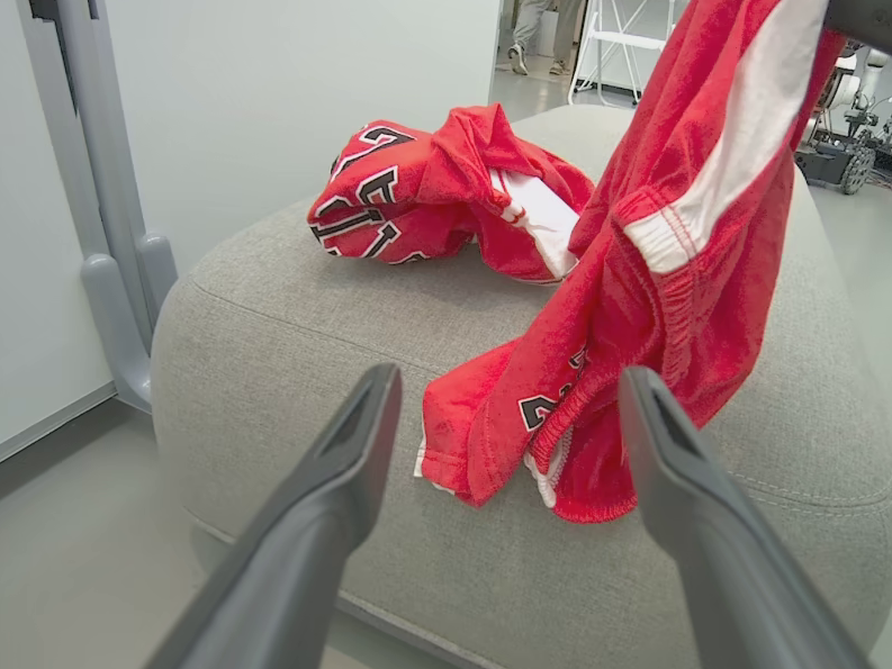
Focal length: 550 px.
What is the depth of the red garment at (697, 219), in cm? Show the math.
Physical span ≈ 21.7 cm
Endpoints: (530, 467), (824, 32)
Span in the image = √((824 - 530)² + (467 - 32)²) = 525 px
Depth = focal length × physical span / span in the image = 550 × 21.7 / 525 = 22.7 cm
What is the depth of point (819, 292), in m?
0.468
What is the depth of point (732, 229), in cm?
20.1
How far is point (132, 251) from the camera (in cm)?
62.7
